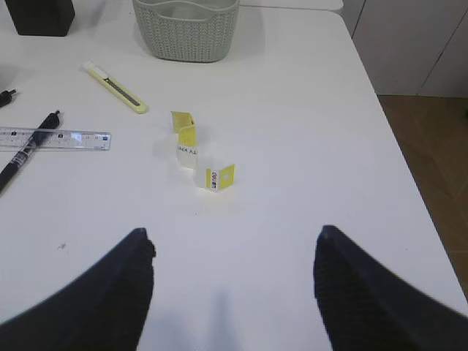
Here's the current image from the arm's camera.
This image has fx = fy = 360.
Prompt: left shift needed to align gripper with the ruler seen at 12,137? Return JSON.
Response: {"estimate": true}

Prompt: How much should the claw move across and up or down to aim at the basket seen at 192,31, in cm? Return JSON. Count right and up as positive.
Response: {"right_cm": -4.7, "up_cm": 3.1}

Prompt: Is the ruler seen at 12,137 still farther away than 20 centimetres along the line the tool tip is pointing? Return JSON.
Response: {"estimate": true}

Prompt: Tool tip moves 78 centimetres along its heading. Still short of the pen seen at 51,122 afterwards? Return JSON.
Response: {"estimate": false}

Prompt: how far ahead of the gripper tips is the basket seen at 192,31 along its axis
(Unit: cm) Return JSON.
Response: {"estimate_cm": 43.8}

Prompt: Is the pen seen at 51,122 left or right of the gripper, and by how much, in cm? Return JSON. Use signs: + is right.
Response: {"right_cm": -21.7}

